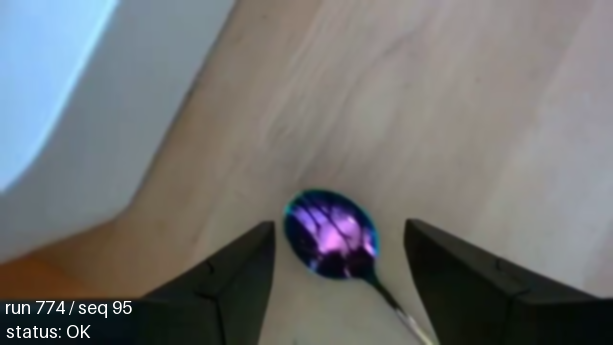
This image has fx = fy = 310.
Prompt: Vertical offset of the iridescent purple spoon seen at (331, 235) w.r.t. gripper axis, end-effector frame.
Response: down by 0.3 centimeters

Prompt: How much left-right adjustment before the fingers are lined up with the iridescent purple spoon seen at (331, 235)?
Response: left by 0.2 centimeters

